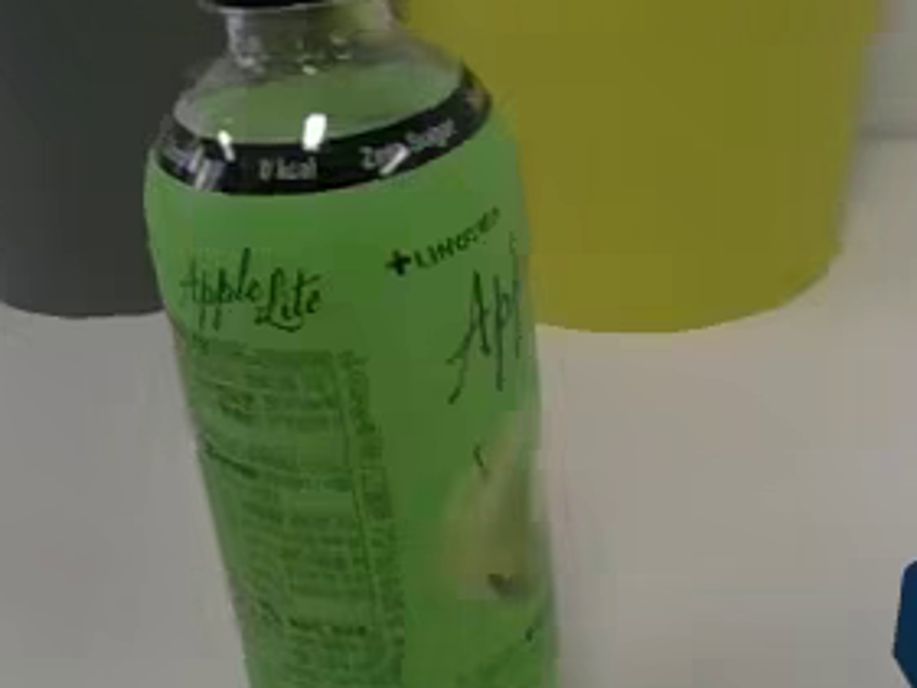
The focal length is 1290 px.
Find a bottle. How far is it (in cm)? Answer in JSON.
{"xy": [341, 252], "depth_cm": 18.7}
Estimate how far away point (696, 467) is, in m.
0.378
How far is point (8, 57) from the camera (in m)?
0.443
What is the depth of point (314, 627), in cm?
21.9
